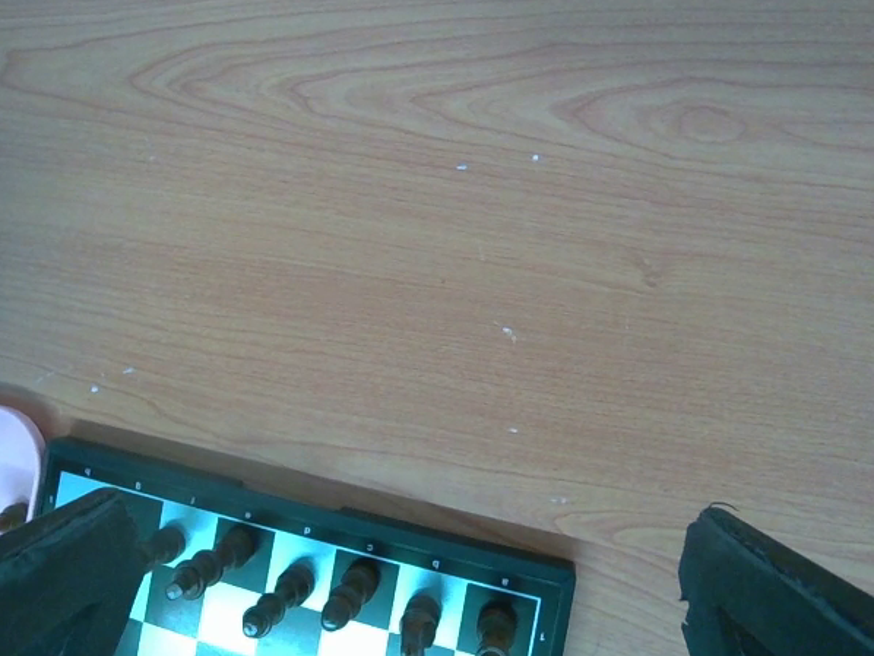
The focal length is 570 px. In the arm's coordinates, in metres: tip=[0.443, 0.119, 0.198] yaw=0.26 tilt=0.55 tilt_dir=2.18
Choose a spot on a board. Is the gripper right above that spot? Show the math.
Board: at (177, 640)
Going straight down, the gripper lands at: (494, 423)
Offset right in the picture ≈ -0.157 m
Offset up in the picture ≈ -0.112 m
Picture right, in the arm's axes = (cos(yaw), sin(yaw)) = (cos(0.26), sin(0.26)) = (0.966, 0.257)
Picture up, in the arm's axes = (-sin(yaw), cos(yaw)) = (-0.257, 0.966)
Move = offset right × picture right + offset up × picture up = -0.157 × (0.966, 0.257) + (-0.112) × (-0.257, 0.966) = (-0.123, -0.149) m
New position = tip + move = (0.443, 0.119) + (-0.123, -0.149) = (0.320, -0.030) m
Distance to move = √((-0.123)² + (-0.149)²) = 0.193 m
Lined up (within 0.02 m)? 0.193 ≥ 0.02, so no
